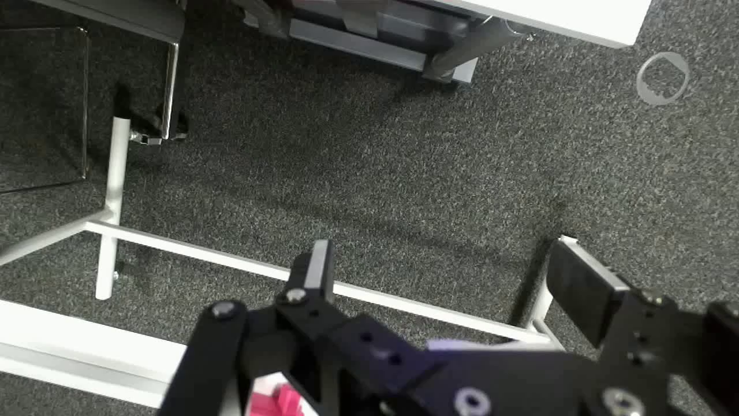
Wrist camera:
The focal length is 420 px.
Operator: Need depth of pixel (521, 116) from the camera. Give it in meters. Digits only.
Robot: 1.22
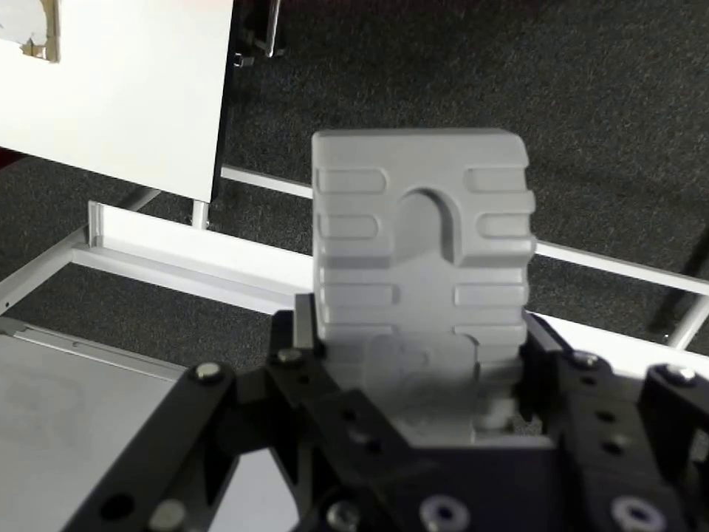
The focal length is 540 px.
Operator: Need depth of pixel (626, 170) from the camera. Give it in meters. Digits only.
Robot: 1.35
